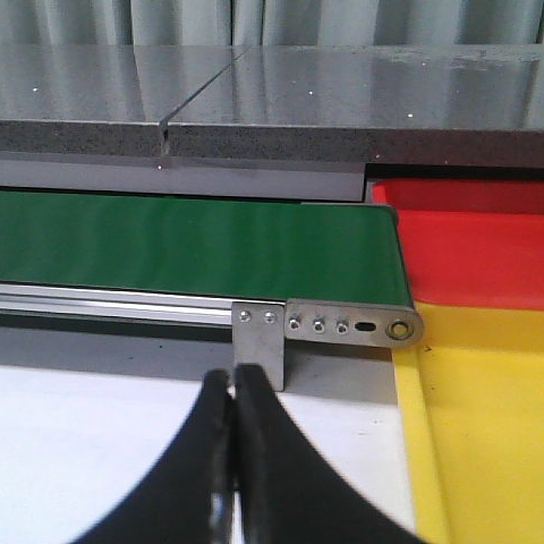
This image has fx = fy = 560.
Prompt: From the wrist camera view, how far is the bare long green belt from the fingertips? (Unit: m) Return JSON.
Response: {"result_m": 0.336}

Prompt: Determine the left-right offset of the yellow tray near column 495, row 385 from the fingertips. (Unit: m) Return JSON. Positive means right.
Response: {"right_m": 0.169}

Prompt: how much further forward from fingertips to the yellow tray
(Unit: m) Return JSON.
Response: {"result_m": 0.217}

